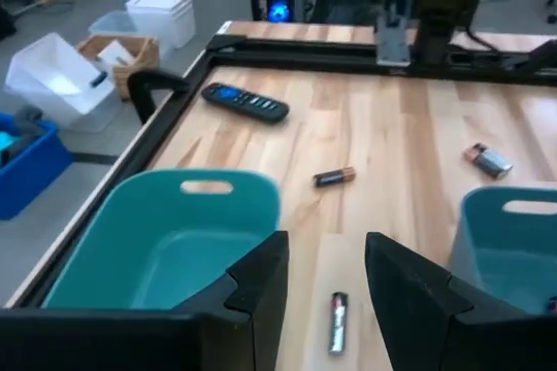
Input: is the robot's hand on the left or right of the black-and-copper battery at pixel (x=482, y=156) in this shot?
Output: left
Input: Does the teal bin at pixel (x=169, y=233) have to shift right or left so it's in the horizontal middle of the photo?
Output: right
Input: Which direction in the image, down or up, should the black-and-copper battery be moved toward the teal bin at pixel (x=169, y=233)?
Output: down
